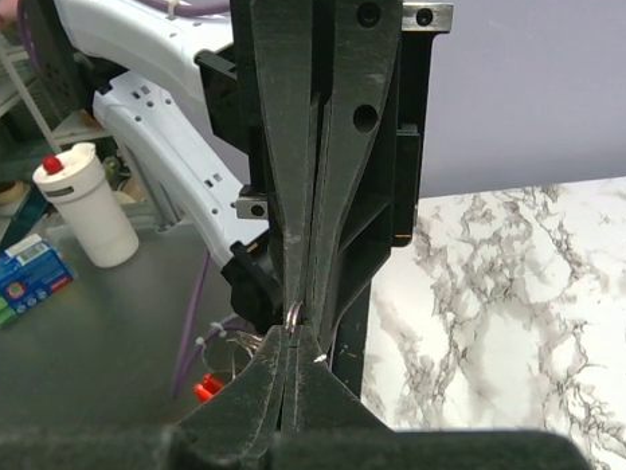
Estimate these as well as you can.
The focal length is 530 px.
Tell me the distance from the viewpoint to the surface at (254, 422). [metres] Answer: 0.080 metres
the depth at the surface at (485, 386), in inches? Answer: 19.1 inches
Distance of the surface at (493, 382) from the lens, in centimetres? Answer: 48.6 centimetres
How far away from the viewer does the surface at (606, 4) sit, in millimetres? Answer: 600 millimetres
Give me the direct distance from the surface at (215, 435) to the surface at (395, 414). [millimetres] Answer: 442 millimetres
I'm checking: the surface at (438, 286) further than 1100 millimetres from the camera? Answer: Nope
